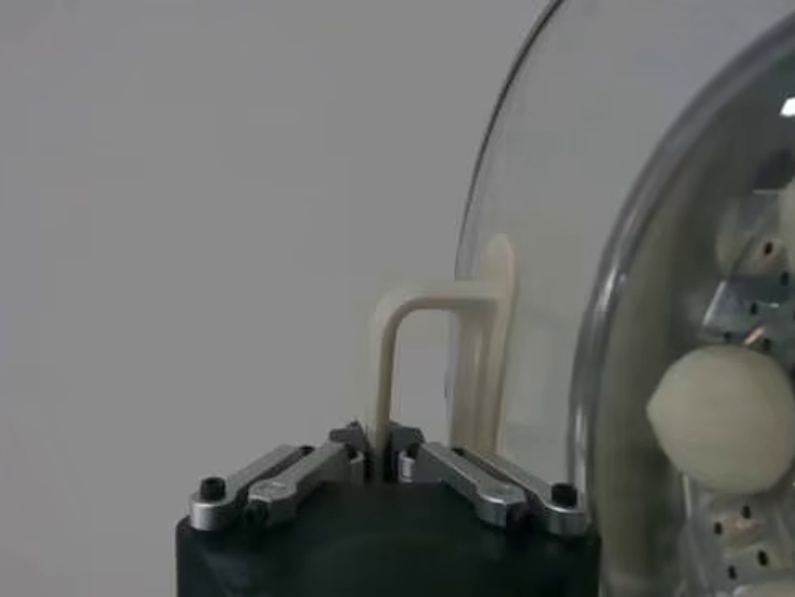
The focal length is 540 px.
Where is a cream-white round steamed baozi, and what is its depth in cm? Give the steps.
Location: (722, 416)
Opposite edges: (722, 346), (722, 492)
Size in pixels = 492 - 346 = 146 px
Real size ~ 7.5 cm
Distance from the camera = focal length * real size / size in pixels = 540 * 7.5 / 146 = 27.7 cm
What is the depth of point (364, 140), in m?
0.504
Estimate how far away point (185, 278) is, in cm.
52.3
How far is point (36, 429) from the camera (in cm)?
54.1
